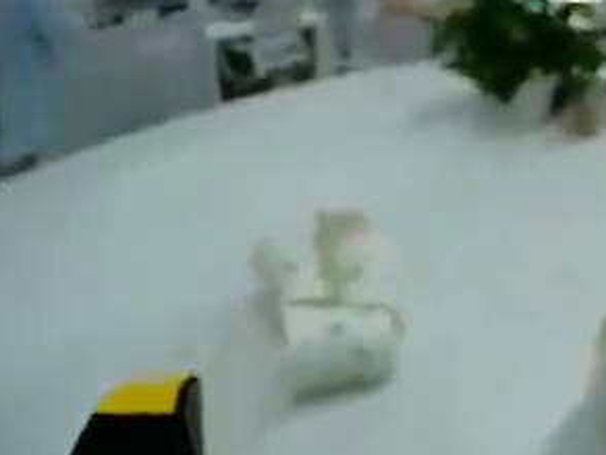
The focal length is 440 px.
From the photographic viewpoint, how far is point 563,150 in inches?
27.38

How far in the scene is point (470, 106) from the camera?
0.951 meters

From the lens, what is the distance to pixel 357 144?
805 mm

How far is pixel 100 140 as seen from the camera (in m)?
1.015

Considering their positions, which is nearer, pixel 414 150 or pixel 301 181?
pixel 301 181

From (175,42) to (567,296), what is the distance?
1.072 m

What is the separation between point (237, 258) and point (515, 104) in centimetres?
65.6

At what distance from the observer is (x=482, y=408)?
30.9 centimetres

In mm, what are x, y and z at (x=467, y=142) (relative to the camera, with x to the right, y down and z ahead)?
(303, -158, 767)

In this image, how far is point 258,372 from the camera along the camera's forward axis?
0.381 metres

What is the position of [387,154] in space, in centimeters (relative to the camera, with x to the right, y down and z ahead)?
(14.4, -12.6, 74.9)

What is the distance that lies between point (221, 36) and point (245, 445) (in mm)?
2849

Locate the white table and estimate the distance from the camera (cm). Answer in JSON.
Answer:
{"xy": [459, 158], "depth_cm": 70.6}

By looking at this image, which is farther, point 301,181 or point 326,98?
point 326,98

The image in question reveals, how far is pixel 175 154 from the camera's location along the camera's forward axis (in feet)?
2.842

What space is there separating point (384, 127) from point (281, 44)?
2263 millimetres

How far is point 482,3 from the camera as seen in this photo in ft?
2.370
